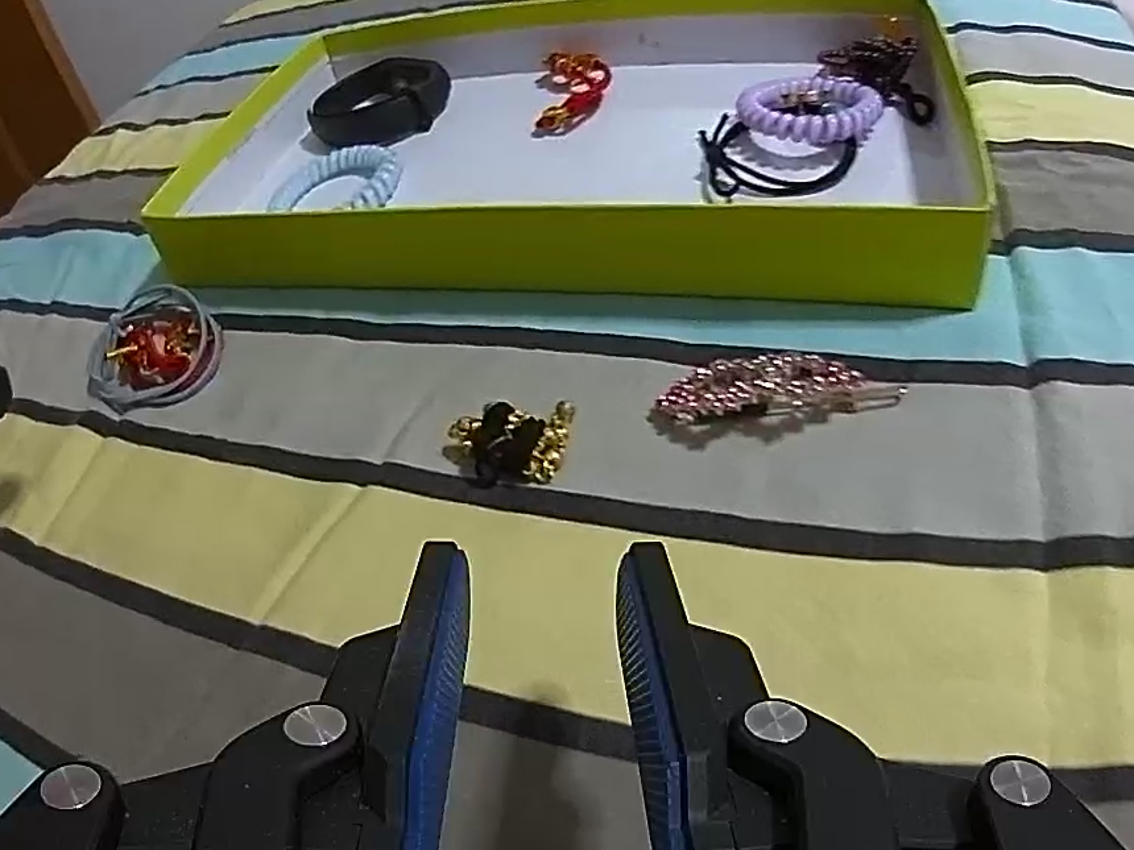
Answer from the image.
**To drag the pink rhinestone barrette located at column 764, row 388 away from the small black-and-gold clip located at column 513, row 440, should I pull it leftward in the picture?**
no

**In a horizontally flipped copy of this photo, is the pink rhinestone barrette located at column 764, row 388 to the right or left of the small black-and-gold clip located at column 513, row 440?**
left

